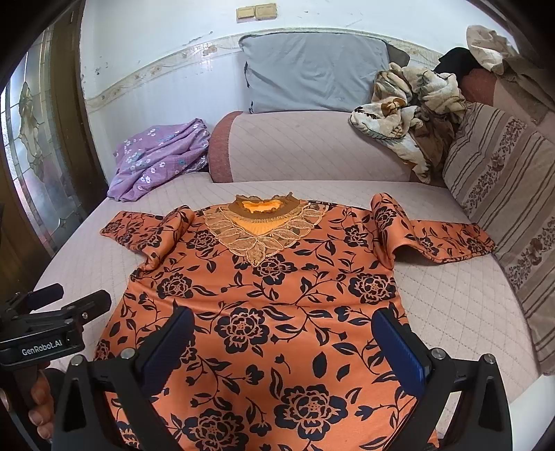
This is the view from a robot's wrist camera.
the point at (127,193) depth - 61.2 centimetres
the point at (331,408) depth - 17.7 centimetres
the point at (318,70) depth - 57.5 centimetres
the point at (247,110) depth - 77.0 centimetres
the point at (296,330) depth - 25.8 centimetres
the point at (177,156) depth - 64.8 centimetres
